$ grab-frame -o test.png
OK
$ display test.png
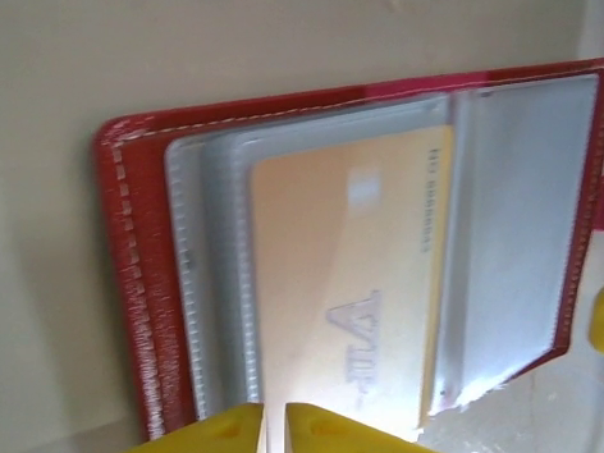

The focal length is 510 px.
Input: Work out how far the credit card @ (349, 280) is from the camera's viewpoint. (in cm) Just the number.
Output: 10.9
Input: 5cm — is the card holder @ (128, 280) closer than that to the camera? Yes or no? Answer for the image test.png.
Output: No
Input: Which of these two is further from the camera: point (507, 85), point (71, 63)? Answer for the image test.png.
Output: point (507, 85)
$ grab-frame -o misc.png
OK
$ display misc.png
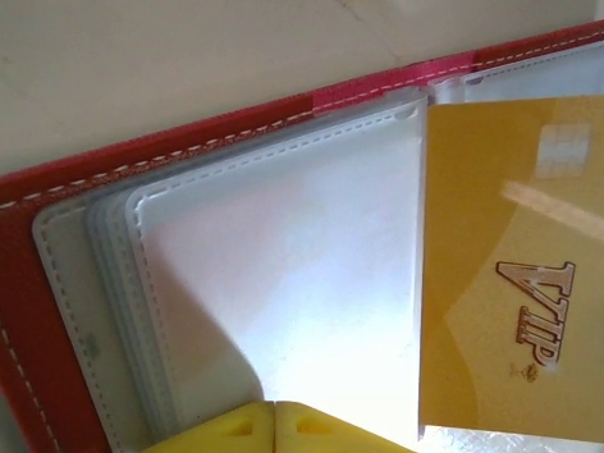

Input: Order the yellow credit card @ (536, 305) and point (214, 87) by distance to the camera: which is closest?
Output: point (214, 87)
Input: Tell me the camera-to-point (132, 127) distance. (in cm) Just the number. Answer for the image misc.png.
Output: 7.1
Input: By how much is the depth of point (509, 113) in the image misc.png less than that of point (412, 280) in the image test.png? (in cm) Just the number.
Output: 2.8
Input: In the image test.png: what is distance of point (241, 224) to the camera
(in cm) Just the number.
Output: 9.1
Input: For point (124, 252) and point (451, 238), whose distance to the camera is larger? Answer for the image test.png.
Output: point (451, 238)
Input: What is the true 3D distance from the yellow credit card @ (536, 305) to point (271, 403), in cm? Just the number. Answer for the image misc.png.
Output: 6.0
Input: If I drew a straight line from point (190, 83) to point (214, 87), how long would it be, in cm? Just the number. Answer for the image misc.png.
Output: 0.4
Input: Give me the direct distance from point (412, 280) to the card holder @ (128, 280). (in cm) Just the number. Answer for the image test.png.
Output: 6.7
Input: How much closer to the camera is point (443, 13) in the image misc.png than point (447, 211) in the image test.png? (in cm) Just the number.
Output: 2.6
